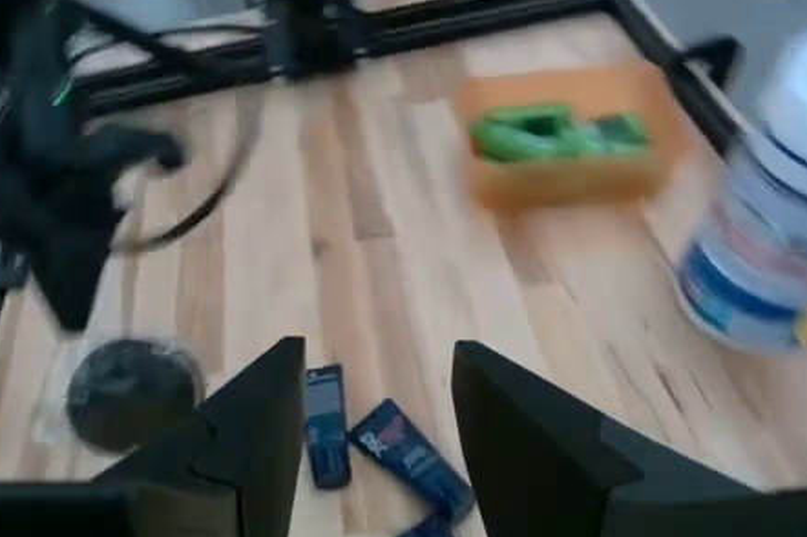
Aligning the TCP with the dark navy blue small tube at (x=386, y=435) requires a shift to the right.
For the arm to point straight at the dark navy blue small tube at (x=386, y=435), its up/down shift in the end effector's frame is 22 centimeters down.
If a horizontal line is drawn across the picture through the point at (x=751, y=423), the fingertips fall above it.
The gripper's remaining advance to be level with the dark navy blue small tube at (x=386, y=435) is 28 centimeters.
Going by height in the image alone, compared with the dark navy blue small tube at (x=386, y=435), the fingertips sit higher.
